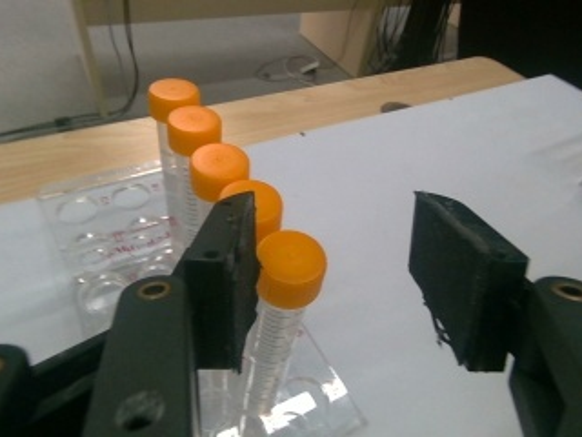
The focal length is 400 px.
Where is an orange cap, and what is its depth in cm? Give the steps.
Pixel: (290, 254)
Opposite edges: (291, 232), (291, 308)
Span in pixels = 308 - 232 = 76 px
Real span ≈ 2.1 cm
Distance from the camera = focal length · real span / span in pixels = 400 · 2.1 / 76 = 11.1 cm
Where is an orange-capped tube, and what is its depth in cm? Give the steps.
Pixel: (193, 122)
Opposite edges: (168, 131), (220, 131)
Span in pixels = 220 - 168 = 52 px
Real span ≈ 2.0 cm
Distance from the camera = focal length · real span / span in pixels = 400 · 2.0 / 52 = 15.4 cm
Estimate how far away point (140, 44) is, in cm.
193.0
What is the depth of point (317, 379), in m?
0.140
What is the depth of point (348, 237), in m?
0.282
